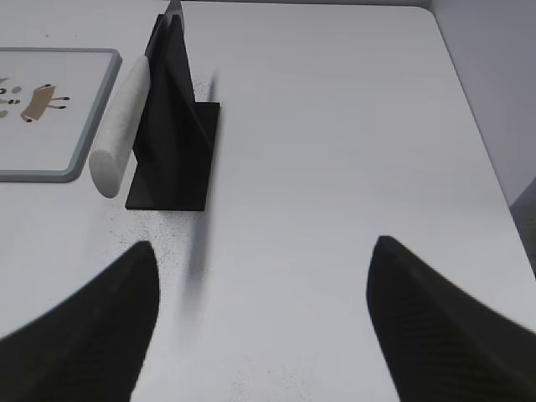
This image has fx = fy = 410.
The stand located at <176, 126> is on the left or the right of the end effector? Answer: left
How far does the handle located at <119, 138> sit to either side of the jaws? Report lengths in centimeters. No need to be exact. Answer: 9 centimeters to the left
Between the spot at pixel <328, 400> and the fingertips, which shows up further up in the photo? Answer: the fingertips
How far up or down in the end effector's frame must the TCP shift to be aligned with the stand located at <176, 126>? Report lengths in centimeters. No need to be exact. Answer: 4 centimeters down
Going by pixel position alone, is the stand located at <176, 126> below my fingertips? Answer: no
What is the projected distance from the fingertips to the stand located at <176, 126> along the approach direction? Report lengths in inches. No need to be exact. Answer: 12 inches
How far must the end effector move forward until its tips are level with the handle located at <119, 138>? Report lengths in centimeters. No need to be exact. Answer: 16 centimeters
